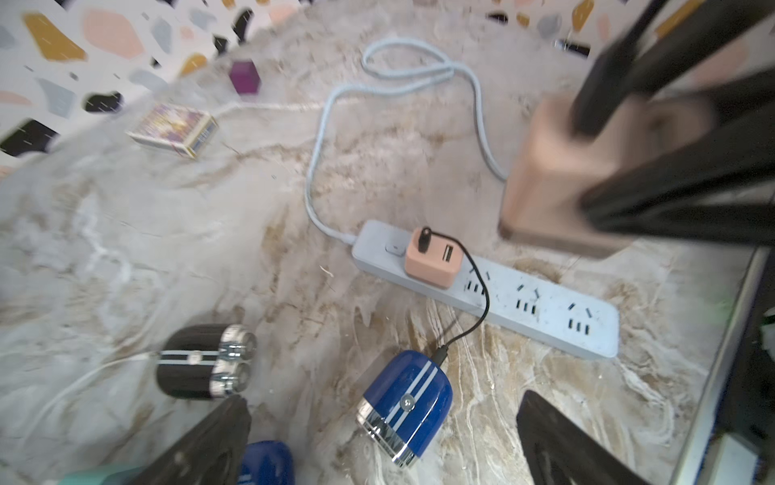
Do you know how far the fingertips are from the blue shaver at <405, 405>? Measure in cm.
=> 10.9
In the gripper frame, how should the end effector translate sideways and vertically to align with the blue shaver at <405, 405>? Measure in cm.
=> right: 1.6, down: 8.8
